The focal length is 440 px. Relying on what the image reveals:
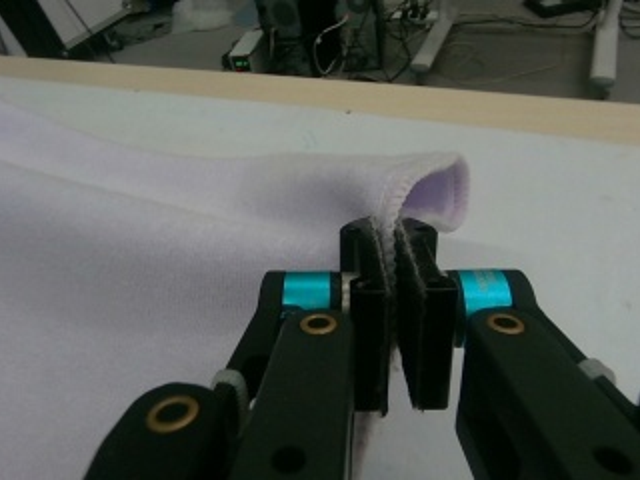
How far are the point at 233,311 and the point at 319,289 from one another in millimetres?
96

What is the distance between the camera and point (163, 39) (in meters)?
2.01

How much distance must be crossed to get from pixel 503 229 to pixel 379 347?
0.16 metres

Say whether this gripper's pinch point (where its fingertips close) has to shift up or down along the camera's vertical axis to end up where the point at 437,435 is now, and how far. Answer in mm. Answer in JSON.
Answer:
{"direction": "down", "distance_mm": 64}

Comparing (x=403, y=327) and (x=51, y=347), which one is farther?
(x=51, y=347)

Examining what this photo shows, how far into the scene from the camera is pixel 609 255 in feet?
0.63

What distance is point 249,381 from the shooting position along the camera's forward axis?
2.77 inches

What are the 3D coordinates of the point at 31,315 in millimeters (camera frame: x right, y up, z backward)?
(-127, -33, -196)

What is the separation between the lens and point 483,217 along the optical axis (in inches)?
8.66

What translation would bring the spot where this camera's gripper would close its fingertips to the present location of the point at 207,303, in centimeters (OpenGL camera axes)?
(-5.8, -1.8, -6.1)

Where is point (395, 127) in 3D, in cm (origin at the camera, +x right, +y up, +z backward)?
(5.0, 7.4, -28.4)

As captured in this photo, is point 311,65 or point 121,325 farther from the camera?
point 311,65

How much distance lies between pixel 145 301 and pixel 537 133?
0.839ft

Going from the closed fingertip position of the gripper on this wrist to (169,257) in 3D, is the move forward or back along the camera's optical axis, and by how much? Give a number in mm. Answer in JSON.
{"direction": "forward", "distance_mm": 57}

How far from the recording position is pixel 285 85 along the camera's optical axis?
376 millimetres

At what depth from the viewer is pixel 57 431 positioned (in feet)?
0.56

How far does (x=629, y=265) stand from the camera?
18.7 cm

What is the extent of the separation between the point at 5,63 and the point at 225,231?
0.52 meters

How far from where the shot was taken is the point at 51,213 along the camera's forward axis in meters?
0.19

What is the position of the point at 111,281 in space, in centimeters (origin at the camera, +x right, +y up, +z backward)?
(-8.5, -1.7, -18.1)

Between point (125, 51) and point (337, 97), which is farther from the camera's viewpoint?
point (125, 51)

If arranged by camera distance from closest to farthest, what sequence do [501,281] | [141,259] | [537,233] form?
1. [501,281]
2. [141,259]
3. [537,233]

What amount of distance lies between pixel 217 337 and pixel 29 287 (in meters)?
0.09

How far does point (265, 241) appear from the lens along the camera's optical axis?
0.16 metres

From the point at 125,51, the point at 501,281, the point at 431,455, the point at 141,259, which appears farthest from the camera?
the point at 125,51

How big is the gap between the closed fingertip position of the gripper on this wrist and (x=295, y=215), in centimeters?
6.1

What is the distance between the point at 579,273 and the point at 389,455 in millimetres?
116
